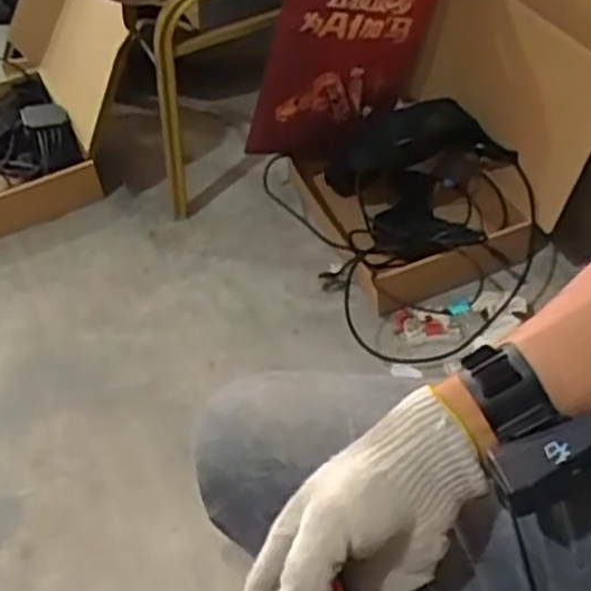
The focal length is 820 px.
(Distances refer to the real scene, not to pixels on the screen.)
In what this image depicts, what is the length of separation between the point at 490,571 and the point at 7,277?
93.4 centimetres

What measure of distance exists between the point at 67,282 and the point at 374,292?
0.457 meters

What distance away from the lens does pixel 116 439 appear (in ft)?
3.626

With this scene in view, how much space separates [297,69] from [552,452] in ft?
3.008

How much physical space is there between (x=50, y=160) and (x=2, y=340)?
0.317 metres

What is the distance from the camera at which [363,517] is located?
0.437 m

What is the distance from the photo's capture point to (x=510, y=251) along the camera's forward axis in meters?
1.225

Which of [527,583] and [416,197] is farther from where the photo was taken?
[416,197]

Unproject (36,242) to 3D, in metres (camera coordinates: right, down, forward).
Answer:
(-0.411, -0.085, 1.293)

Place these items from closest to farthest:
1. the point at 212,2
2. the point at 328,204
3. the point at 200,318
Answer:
the point at 212,2
the point at 200,318
the point at 328,204

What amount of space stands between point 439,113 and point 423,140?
0.162 ft

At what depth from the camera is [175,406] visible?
114.1 cm

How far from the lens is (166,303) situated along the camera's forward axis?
124.3cm

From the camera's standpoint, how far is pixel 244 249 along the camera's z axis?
1.317 metres

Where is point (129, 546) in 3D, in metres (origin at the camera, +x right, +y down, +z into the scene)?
(-0.203, 0.306, 1.010)

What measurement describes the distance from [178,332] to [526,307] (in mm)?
509

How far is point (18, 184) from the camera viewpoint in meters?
1.277

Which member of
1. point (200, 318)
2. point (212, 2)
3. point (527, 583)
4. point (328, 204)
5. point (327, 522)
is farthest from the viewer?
point (328, 204)

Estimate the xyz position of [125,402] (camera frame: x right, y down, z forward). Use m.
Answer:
(-0.236, 0.148, 1.141)

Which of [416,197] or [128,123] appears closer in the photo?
[416,197]

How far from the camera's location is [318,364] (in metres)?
1.211

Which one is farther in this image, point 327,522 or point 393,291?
point 393,291

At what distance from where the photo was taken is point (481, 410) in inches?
17.89
